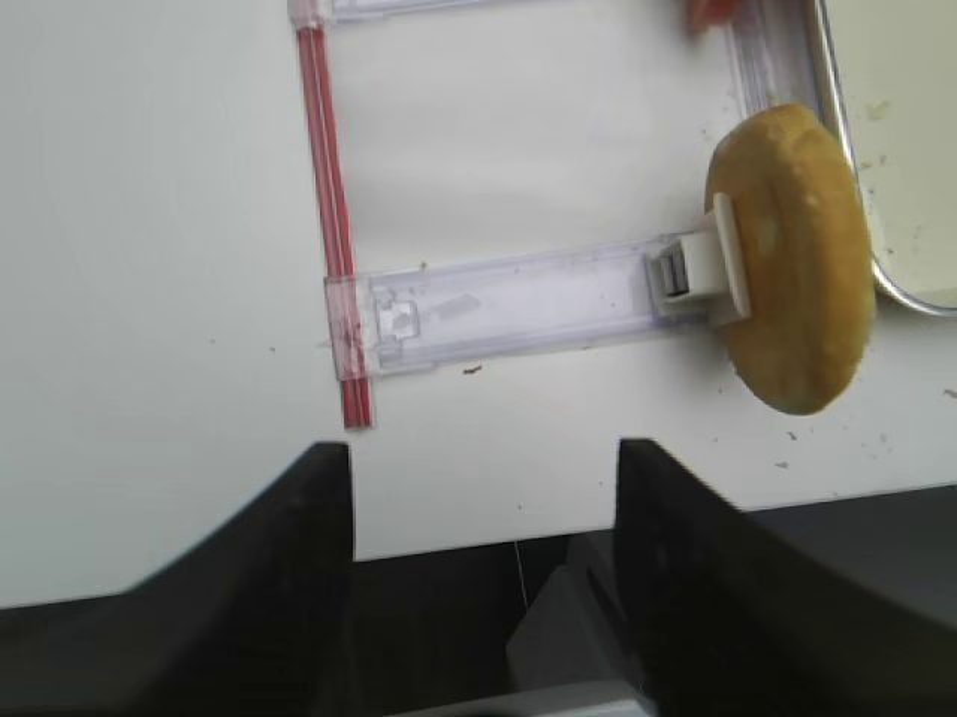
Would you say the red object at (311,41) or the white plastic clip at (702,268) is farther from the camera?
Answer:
The red object.
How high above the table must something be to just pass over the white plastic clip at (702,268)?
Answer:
5.3 centimetres.
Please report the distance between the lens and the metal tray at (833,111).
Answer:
26.4 centimetres.
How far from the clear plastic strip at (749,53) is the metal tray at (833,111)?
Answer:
4.1 centimetres.
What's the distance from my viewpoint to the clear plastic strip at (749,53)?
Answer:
28.3 centimetres.
